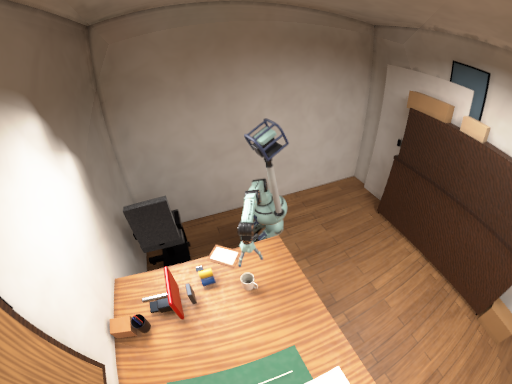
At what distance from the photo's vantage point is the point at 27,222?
1.863ft

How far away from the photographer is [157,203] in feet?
5.474

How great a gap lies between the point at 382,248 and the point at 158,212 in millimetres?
2593

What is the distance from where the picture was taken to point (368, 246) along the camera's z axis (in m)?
2.452

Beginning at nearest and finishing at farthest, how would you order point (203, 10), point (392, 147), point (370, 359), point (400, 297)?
point (370, 359), point (203, 10), point (400, 297), point (392, 147)

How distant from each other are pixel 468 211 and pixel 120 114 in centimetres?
379.1

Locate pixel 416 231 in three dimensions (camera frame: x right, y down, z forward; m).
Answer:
(2.075, 0.511, 2.257)

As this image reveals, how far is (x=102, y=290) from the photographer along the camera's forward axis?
1097 mm

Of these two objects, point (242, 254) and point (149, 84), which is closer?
point (242, 254)

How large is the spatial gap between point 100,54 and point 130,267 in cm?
212.2

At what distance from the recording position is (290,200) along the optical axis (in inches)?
128.76

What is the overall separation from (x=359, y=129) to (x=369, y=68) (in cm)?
103.2

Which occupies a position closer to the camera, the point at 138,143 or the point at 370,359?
the point at 370,359

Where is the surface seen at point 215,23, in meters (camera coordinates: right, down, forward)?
(-0.411, -1.710, 1.726)

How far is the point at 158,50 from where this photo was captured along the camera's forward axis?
5.528 feet

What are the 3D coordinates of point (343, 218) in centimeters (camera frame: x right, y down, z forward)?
(123.5, 37.4, 289.6)

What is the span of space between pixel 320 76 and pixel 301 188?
1744 millimetres

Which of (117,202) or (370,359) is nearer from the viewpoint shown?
(370,359)

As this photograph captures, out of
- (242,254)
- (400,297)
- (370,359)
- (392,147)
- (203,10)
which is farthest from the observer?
(392,147)

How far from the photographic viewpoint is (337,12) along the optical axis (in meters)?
1.923

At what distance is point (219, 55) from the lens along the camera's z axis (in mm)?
1945

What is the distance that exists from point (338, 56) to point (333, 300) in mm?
2962

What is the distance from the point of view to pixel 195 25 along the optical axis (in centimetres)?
167.1
